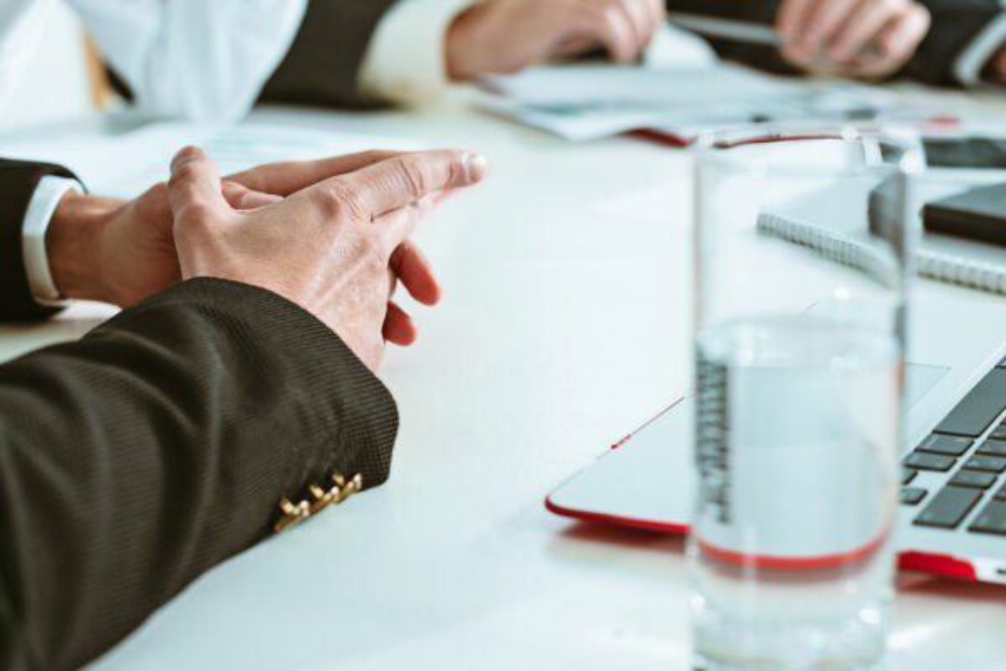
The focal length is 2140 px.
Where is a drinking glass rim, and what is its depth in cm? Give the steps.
Location: (808, 131)
Edge pixels: (693, 145), (921, 146)
Size in pixels = √((921 - 693)² + (146 - 145)²) = 228 px
Physical size ≈ 6.9 cm
Distance from the camera = focal length · physical size / size in pixels = 2140 · 6.9 / 228 = 64.8 cm
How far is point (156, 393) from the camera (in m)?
0.731
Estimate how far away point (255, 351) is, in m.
0.761
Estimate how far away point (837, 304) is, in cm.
62.9
